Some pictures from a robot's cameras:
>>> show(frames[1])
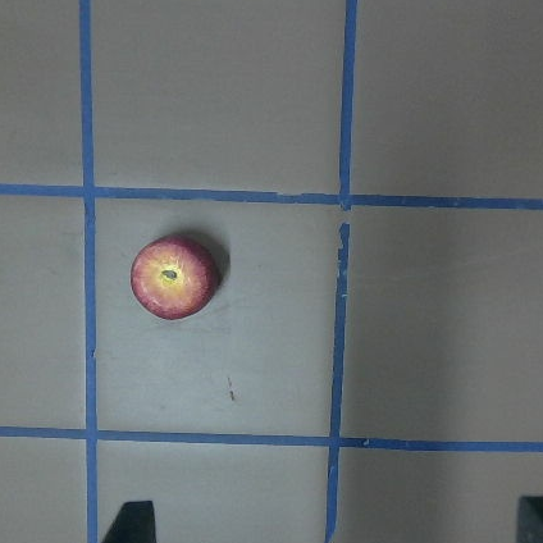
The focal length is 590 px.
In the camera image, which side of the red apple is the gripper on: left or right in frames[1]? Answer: Right
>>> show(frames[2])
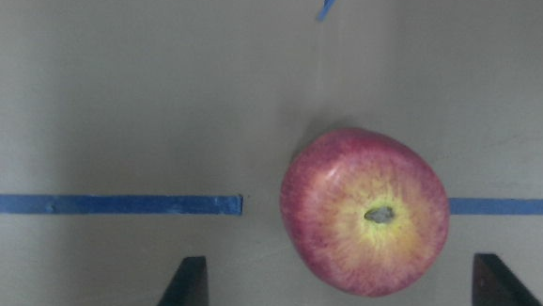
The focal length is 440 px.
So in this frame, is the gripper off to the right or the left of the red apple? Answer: Left
